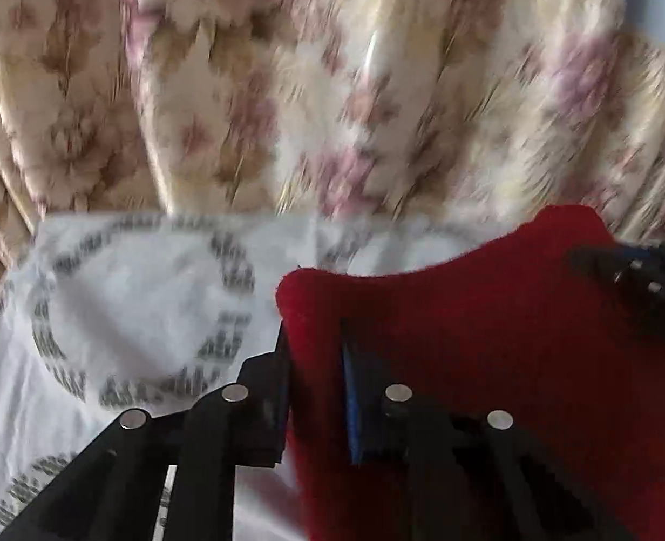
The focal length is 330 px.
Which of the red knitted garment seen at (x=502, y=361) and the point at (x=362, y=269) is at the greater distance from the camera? The farther one is the point at (x=362, y=269).
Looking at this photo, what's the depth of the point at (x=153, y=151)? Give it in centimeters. Looks like 33.4 cm.
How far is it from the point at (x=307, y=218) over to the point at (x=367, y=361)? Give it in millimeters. ~171 mm
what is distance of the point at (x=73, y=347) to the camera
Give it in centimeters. 14.8 cm from the camera.
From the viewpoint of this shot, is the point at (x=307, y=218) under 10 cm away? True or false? False.
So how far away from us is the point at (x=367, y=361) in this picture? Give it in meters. I'd estimate 0.097 m.
